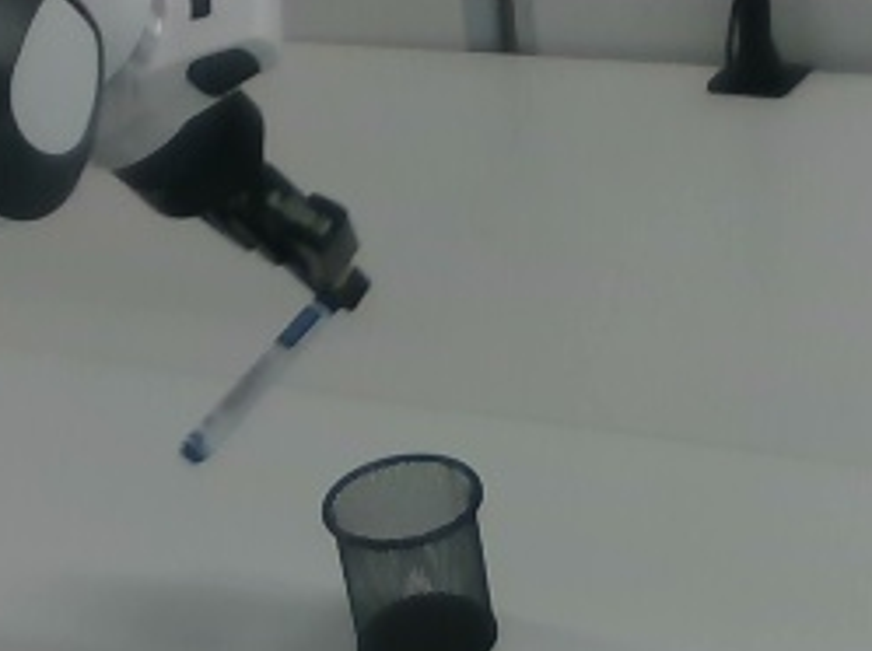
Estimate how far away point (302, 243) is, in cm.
105.1
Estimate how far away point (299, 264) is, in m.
1.103
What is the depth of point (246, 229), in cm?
107.3
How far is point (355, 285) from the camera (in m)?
1.137
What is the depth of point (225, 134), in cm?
102.2
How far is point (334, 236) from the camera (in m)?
1.061
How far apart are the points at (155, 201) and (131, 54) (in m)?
0.096
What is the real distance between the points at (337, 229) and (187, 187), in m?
0.080
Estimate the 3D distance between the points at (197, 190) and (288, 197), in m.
0.049
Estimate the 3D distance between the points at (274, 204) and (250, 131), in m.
0.039
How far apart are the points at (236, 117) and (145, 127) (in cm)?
5.8
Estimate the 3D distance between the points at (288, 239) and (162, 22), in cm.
15.6
